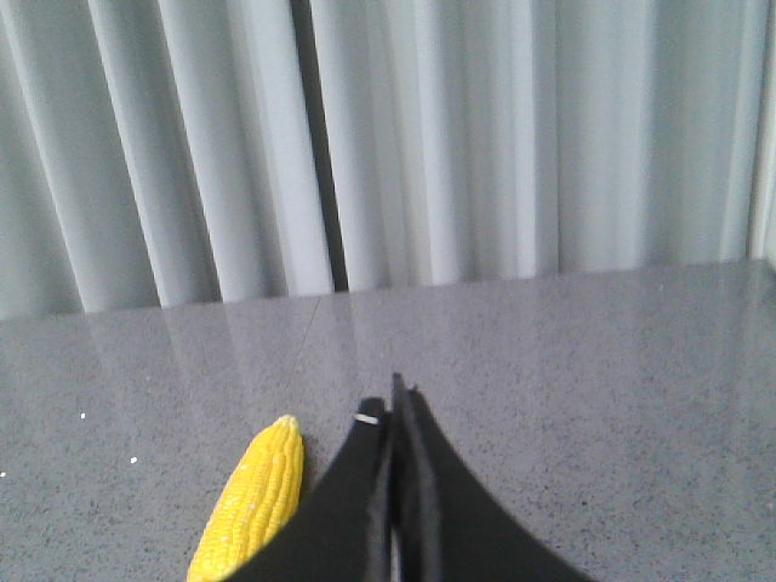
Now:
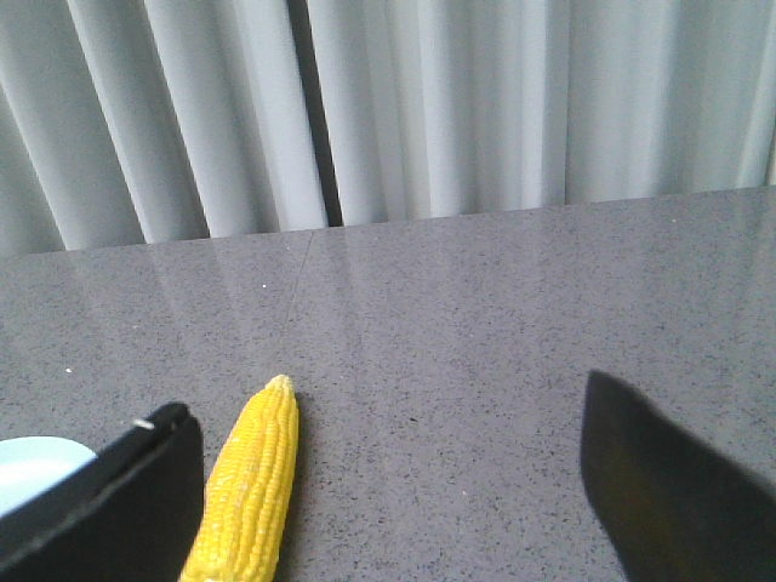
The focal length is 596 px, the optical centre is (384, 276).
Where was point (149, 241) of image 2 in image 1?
[164, 304]
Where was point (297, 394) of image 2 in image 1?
[302, 435]
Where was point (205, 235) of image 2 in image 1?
[217, 298]
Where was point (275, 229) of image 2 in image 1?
[284, 294]
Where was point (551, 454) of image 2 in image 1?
[545, 488]
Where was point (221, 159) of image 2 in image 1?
[237, 227]
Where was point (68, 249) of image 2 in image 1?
[86, 310]
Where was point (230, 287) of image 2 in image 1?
[240, 344]
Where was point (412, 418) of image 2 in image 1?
hidden
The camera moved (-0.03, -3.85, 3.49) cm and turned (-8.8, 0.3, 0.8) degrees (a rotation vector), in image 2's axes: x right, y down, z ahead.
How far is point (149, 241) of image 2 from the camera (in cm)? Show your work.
Match in image 1: (164, 304)
Lens distortion: small
Without the rotation = (164, 304) rotated by (8.8, -0.3, -0.8) degrees = (159, 215)
Disparity in y = 215 - 241 = -26 px
Pixels from centre = 215 - 276 = -61 px
Depth = (focal length · move down - pixels from centre · move ahead) / disparity = (596 · (-3.85) - (-61) · 3.49) / (-26) = (-2294.6 - (-212.89)) / (-26) = -2081.71 / (-26) = 80.1 cm
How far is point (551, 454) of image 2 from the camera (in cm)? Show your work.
Match in image 1: (545, 488)
Lens distortion: small
Without the rotation = (545, 488) rotated by (8.8, -0.3, -0.8) degrees = (537, 387)
Disparity in y = 387 - 454 = -67 px
Pixels from centre = 387 - 276 = 111 px
Depth = (focal length · move down - pixels from centre · move ahead) / disparity = (596 · (-3.85) - 111 · 3.49) / (-67) = (-2294.6 - 387.39) / (-67) = -2681.99 / (-67) = 40.0 cm
